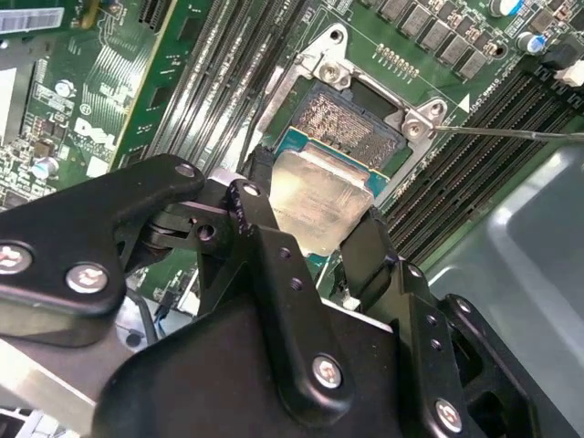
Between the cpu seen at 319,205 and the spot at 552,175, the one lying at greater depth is the spot at 552,175.
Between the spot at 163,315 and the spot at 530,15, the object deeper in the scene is the spot at 163,315.
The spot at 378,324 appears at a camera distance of 92 mm.
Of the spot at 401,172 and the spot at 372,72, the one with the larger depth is the spot at 401,172.
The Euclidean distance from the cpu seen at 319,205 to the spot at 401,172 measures 60 mm.
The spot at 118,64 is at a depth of 158 mm.
